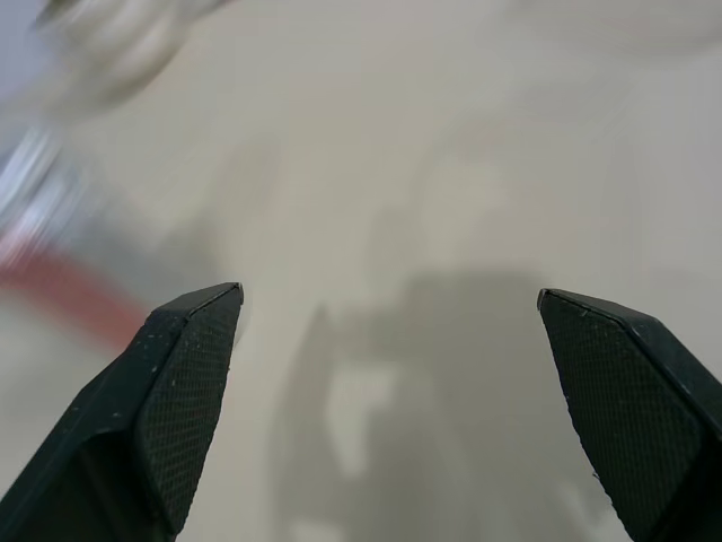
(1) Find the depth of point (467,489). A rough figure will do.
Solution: 12 cm.
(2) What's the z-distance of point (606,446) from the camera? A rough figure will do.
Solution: 8 cm.
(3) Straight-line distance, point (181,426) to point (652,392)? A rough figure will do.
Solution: 7 cm.
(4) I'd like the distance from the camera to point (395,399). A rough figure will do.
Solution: 16 cm.
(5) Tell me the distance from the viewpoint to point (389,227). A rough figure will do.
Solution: 21 cm.
